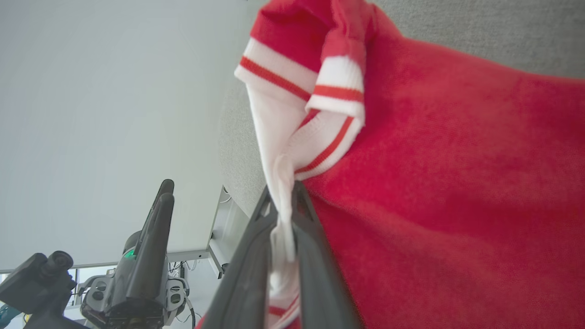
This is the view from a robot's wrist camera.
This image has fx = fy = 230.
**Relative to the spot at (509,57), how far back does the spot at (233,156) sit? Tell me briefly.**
Relative to the spot at (509,57), the spot at (233,156) is further back by 11.4 inches.

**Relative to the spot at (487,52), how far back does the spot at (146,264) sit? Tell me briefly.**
Relative to the spot at (487,52), the spot at (146,264) is further back by 2.1 inches.

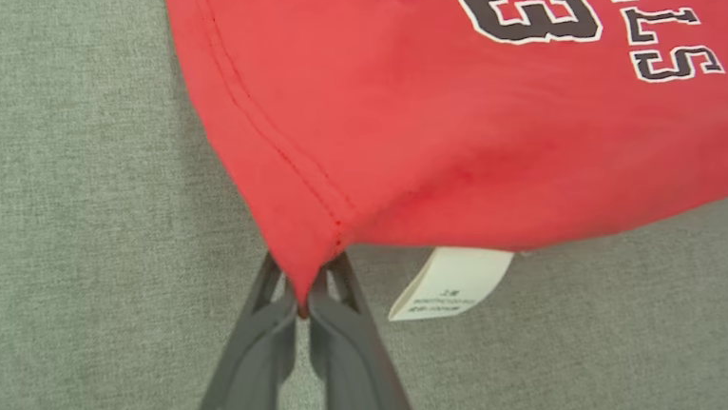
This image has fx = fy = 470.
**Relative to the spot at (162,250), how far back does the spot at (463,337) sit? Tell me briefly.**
Relative to the spot at (162,250), the spot at (463,337) is further back by 1.0 inches.

